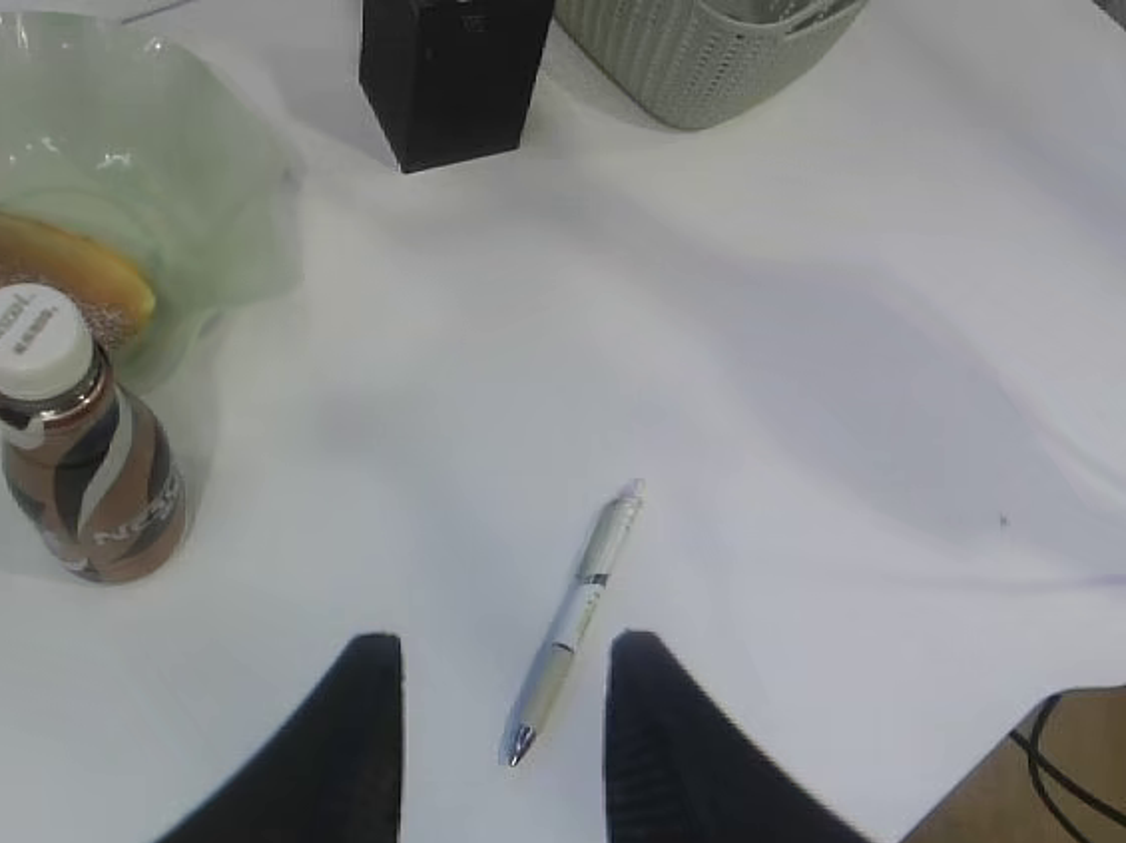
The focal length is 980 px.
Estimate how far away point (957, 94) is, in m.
0.64
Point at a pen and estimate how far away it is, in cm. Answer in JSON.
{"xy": [618, 517], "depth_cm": 46.5}
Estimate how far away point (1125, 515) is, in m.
0.52
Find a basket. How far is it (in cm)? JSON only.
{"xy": [694, 60], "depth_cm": 53.1}
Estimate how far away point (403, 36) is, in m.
0.47
